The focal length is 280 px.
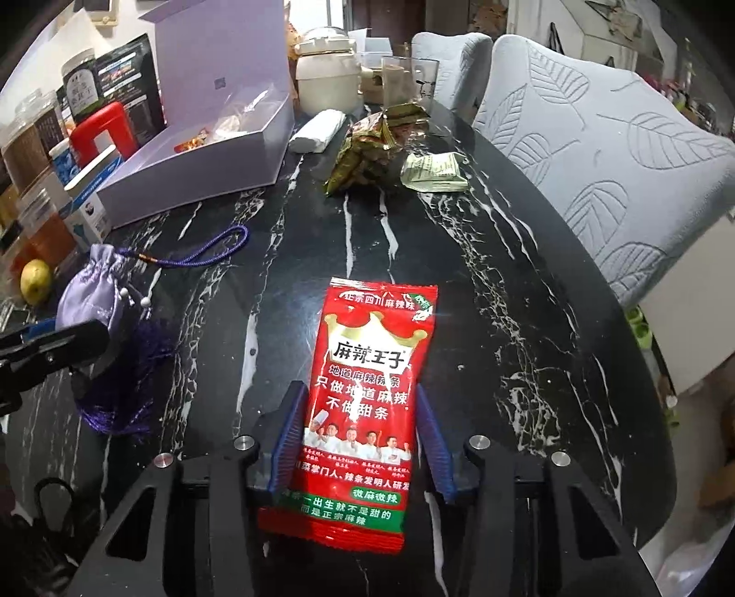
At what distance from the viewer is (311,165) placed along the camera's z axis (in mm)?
267

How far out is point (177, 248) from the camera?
0.651 ft

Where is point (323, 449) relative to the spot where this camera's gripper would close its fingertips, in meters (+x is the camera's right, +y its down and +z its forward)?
(-0.016, 0.017, -0.028)

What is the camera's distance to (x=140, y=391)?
12.6 cm

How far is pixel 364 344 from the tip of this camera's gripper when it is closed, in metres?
0.022

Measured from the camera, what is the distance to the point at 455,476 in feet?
0.217

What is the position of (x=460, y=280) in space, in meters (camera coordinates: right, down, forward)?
(0.061, -0.020, 0.167)

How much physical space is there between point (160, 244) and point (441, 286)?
239 mm

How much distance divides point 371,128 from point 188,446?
0.769ft

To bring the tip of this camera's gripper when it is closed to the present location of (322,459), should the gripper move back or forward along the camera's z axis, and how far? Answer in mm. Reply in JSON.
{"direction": "back", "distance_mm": 30}

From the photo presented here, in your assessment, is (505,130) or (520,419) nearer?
(520,419)

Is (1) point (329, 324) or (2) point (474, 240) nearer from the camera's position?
(1) point (329, 324)

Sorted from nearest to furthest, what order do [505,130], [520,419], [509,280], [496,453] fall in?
[496,453] < [520,419] < [509,280] < [505,130]

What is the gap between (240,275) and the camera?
0.574 feet

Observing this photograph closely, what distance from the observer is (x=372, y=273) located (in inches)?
6.77

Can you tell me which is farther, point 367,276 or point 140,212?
point 140,212

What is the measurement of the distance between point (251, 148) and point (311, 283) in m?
0.154

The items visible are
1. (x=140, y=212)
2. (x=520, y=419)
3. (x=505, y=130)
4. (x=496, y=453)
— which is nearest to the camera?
(x=496, y=453)

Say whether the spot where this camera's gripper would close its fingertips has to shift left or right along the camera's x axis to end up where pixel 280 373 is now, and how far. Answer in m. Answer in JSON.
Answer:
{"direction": "left", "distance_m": 0.042}

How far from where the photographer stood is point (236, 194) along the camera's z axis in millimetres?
241

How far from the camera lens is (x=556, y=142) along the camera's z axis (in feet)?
0.832

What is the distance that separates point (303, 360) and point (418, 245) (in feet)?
0.353

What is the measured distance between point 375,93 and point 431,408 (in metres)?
0.545

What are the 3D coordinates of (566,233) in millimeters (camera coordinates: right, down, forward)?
(188, -73, 203)

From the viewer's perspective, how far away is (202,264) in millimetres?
184

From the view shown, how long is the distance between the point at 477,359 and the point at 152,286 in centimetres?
22.9

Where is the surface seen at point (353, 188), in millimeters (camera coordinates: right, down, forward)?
(-8, -111, 233)
